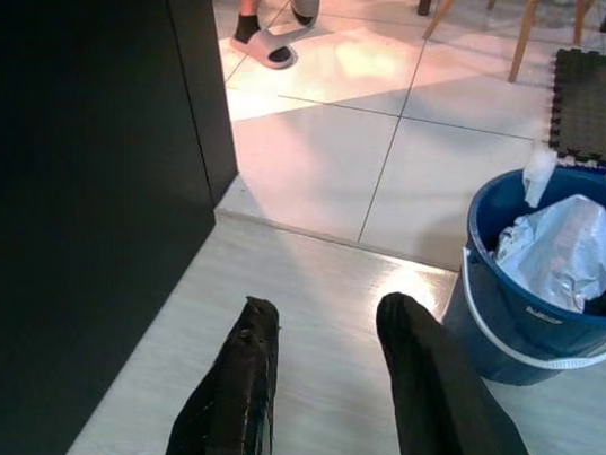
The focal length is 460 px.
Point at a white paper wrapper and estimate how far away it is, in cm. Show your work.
Pixel: (567, 251)
Endpoints: (529, 214), (604, 292)
Size in pixels = √((604 - 529)² + (292 - 214)²) = 108 px
Actual size ≈ 16.2 cm
Depth = focal length × actual size / size in pixels = 460 × 16.2 / 108 = 69.0 cm
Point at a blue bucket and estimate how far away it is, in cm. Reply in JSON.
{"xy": [521, 339], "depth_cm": 66.3}
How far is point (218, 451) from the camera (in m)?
0.063
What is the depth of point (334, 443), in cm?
76.9
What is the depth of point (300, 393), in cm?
82.1
